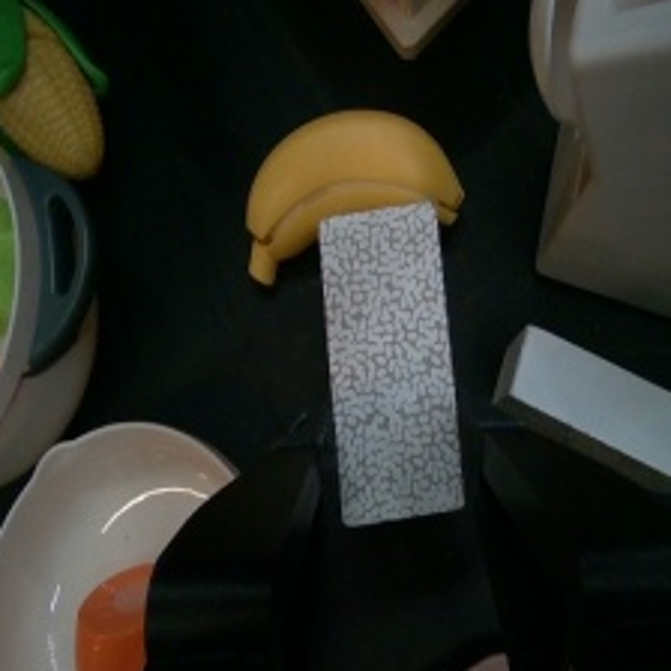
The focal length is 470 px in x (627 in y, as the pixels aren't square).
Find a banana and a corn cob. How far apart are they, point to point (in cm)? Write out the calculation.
Banana: at (342, 187), depth ≈ 18.5 cm
Corn cob: at (31, 91), depth ≈ 18.9 cm
Gap in the image plane ≈ 13.0 cm
Depth gap = 18.9 − 18.5 = 0.4 cm
Straight-line distance = √(gap in the image plane² + depth gap²) = √(13.0² + 0.4²) = 13.0 cm
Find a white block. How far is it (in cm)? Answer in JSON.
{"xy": [612, 408], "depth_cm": 16.4}
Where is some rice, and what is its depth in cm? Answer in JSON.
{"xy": [393, 357], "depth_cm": 12.9}
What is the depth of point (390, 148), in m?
0.188
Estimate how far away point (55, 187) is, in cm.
17.3
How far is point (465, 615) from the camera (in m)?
0.190
